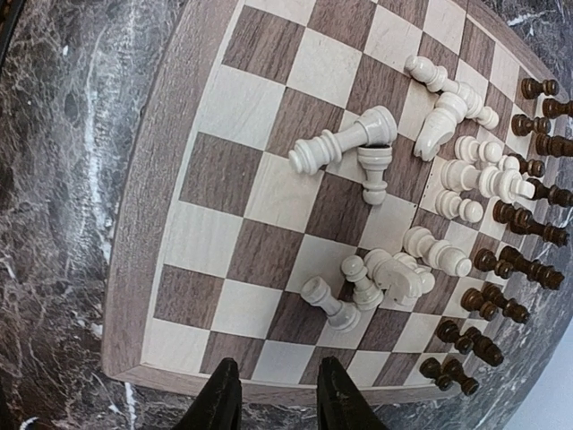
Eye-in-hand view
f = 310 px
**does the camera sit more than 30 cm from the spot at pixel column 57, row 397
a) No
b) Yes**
a)

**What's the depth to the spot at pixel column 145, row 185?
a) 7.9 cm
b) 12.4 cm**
b)

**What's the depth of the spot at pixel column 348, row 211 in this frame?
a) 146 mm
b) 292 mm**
a)

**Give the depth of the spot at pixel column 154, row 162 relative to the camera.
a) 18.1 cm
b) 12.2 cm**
b)

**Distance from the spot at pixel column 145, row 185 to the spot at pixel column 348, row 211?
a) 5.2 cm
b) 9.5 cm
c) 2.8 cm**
b)

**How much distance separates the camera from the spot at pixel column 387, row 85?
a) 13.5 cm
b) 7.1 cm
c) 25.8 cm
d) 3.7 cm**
a)

